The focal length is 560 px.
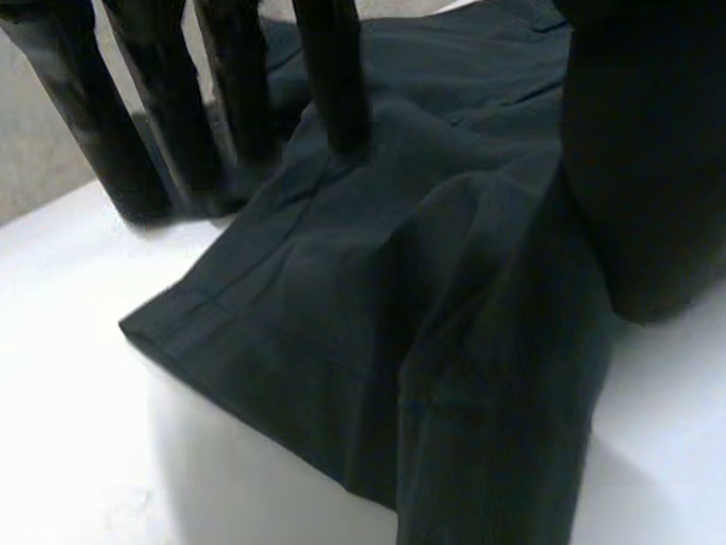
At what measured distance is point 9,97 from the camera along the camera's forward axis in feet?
1.95

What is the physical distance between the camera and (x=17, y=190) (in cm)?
62.6

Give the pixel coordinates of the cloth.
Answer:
(342, 308)

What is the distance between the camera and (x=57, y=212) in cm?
59.0

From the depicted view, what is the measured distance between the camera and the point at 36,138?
2.028ft

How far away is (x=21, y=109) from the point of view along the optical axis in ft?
1.98

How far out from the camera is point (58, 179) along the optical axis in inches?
25.29
